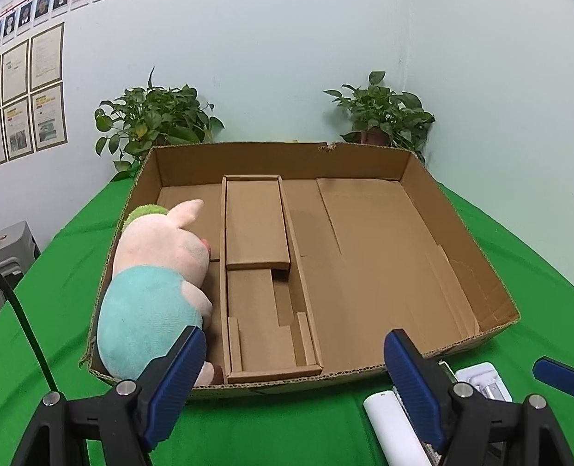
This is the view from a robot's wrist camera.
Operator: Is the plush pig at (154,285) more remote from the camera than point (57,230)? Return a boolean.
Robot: false
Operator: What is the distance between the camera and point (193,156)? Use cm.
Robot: 42.9 cm
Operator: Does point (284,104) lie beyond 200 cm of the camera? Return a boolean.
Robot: false
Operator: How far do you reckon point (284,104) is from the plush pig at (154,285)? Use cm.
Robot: 116.5 cm
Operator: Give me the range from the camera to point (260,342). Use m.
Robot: 0.254 m
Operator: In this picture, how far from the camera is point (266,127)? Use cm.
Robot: 123.7 cm
